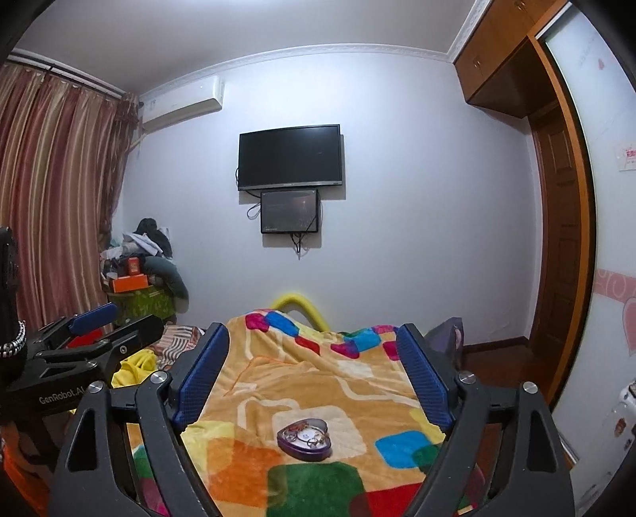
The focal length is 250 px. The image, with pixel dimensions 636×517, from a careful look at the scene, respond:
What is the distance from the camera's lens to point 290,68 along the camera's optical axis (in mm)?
1519

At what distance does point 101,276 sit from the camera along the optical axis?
1425mm

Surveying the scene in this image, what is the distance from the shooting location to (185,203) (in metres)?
1.762

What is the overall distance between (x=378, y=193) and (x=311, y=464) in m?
1.571

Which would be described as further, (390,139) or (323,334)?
(390,139)

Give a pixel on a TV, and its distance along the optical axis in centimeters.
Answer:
(290, 157), 154.2 centimeters

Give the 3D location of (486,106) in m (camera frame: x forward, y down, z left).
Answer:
(1.300, -1.287, -1.449)

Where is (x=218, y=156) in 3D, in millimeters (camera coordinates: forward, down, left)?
(1683, -832, 706)

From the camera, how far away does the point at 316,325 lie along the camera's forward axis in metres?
1.682

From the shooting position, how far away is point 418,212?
1.554 m

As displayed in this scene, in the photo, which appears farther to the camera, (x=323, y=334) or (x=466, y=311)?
(x=466, y=311)

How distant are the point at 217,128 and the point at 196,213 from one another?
0.717 meters

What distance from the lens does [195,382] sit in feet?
0.276

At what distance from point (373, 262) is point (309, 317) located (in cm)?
58.5

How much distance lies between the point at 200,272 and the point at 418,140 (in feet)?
6.308

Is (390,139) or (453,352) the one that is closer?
(453,352)

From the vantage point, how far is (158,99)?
61.37 inches

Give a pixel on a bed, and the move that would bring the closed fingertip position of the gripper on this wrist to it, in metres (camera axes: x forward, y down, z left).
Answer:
(318, 378), offset (0.446, 0.254, -0.021)

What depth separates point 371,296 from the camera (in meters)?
1.673
